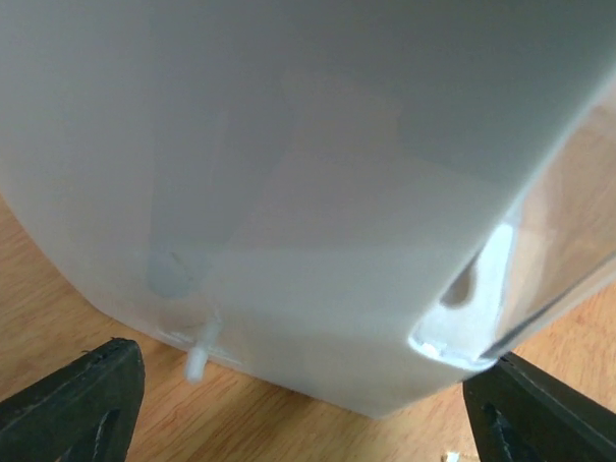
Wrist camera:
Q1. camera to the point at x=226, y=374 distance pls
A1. Roughly 118 millimeters from the viewpoint.

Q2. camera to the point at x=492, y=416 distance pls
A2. Roughly 91 millimeters from the viewpoint.

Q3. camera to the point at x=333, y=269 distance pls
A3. Roughly 67 millimeters from the viewpoint.

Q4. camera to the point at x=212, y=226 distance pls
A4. Roughly 69 millimeters from the viewpoint.

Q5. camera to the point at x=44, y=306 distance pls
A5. Roughly 117 millimeters from the viewpoint.

